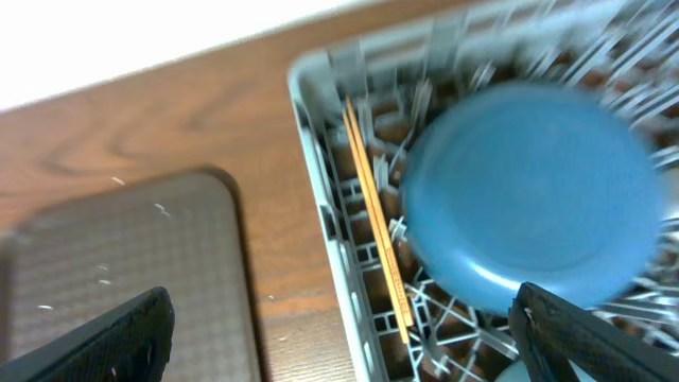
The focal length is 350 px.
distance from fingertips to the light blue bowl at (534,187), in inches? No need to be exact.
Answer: about 9 in
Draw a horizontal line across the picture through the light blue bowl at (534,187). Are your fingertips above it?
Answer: no
